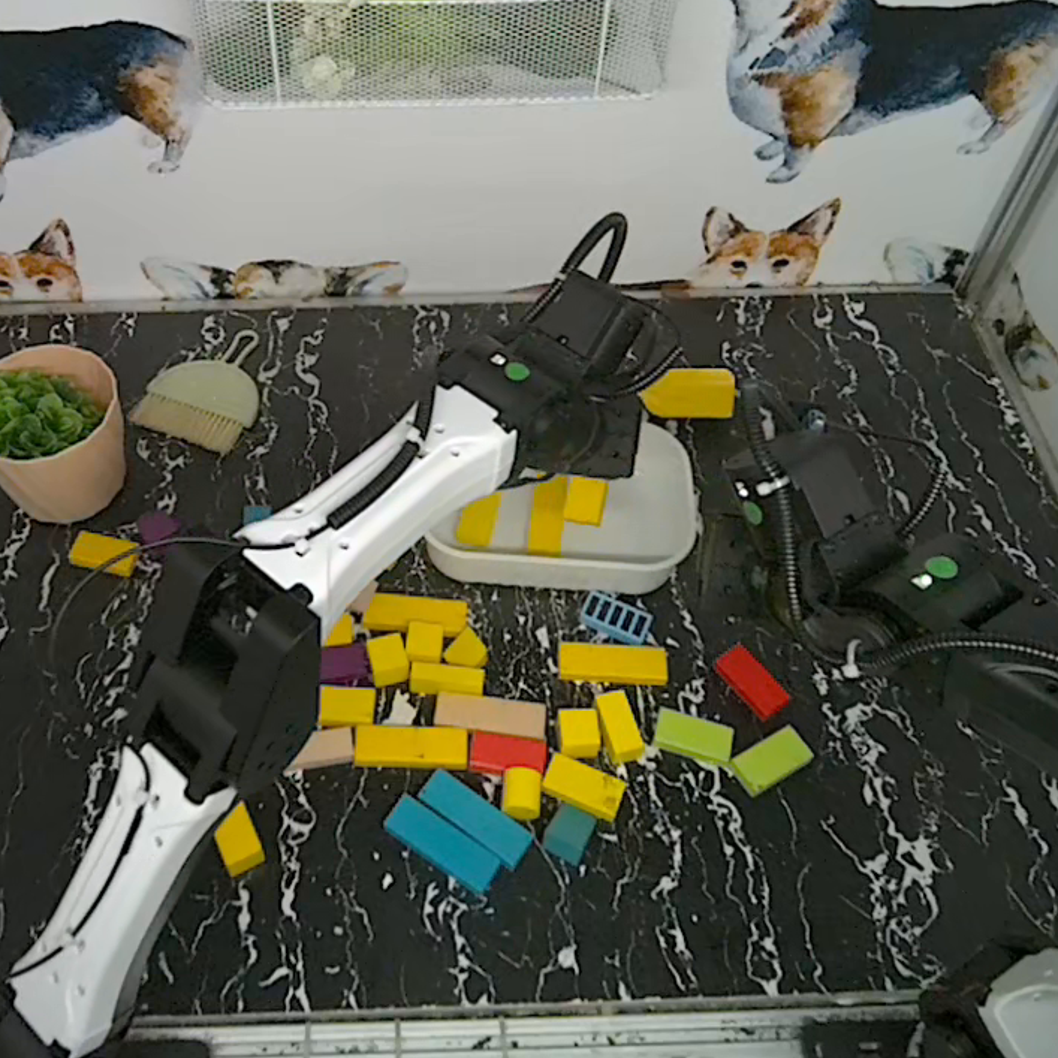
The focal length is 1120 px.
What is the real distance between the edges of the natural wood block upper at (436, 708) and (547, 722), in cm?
9.2
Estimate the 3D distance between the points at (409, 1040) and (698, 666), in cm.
37.5
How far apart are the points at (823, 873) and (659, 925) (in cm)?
13.6
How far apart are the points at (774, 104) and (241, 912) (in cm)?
87.4
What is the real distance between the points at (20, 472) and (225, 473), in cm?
20.4
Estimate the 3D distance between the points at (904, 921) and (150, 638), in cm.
61.2
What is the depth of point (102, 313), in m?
1.252
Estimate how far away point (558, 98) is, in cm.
93.5
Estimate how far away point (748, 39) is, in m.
1.047
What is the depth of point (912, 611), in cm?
56.2
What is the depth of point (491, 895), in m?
0.843
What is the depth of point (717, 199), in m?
1.202
